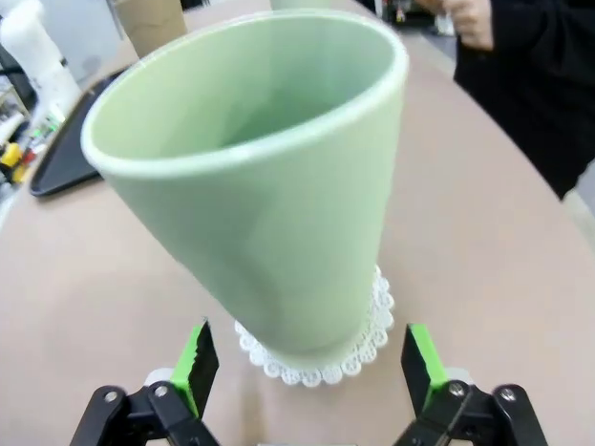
Seen from the camera, which is farther off, the spot at x=469, y=13 or the spot at x=214, y=226?
the spot at x=469, y=13

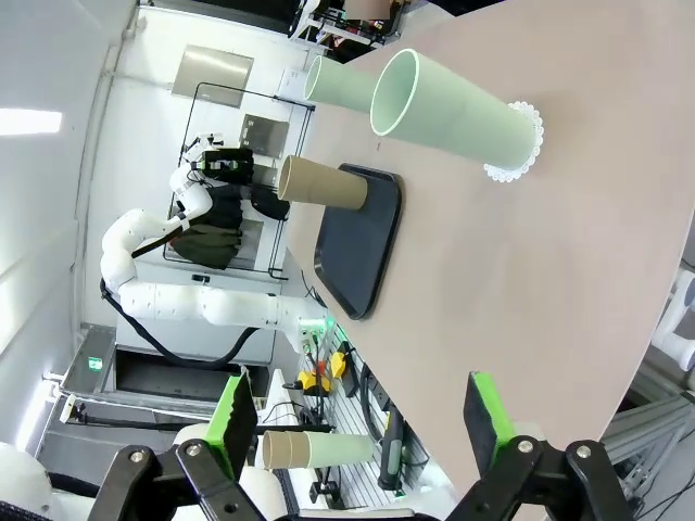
Seen from the camera, which is farther off, the spot at x=666, y=440 or the spot at x=564, y=377?
the spot at x=666, y=440

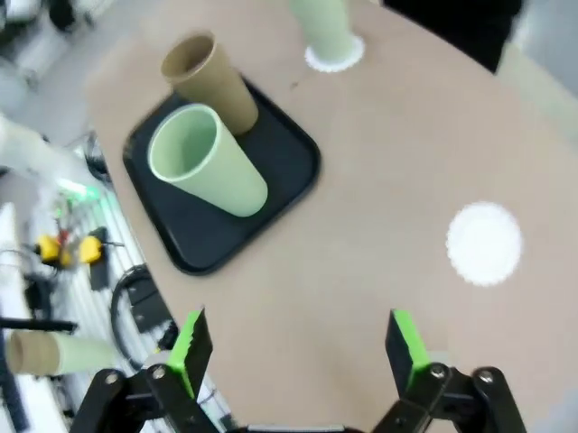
Seen from the camera, which is farther off, the spot at x=124, y=289 or the spot at x=108, y=204?
the spot at x=108, y=204

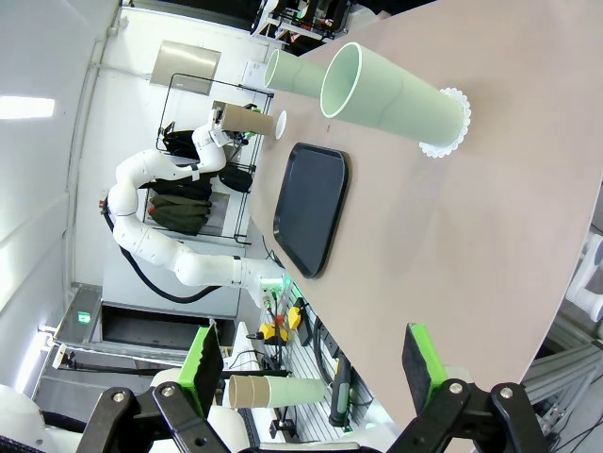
Seen from the camera, which is farther off, the spot at x=177, y=109 or the spot at x=236, y=245?
the spot at x=236, y=245

